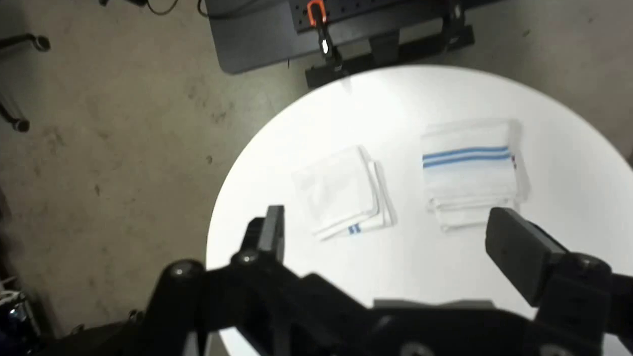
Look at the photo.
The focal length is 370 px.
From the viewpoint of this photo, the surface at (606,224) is 69.3 centimetres away.
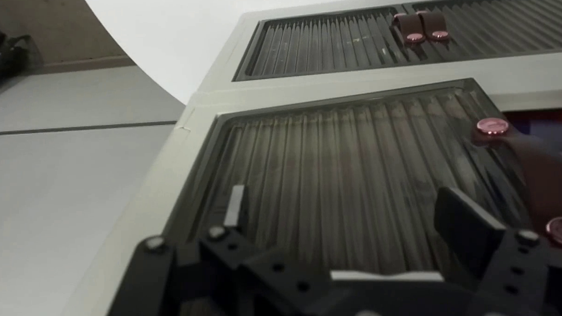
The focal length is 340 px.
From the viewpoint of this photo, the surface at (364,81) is 30.7 centimetres away.
